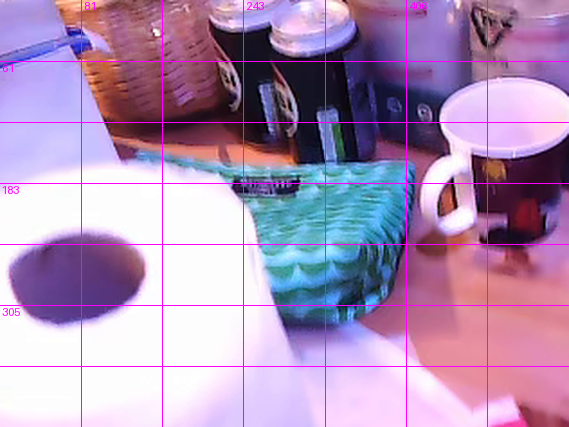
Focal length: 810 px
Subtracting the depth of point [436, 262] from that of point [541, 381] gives -3.6 inches.
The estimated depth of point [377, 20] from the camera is 22.7 inches.
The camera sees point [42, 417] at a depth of 7.7 inches.
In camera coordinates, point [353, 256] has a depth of 18.2 inches.
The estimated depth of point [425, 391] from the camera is 17.0 inches.
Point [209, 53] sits 26.4 inches from the camera.
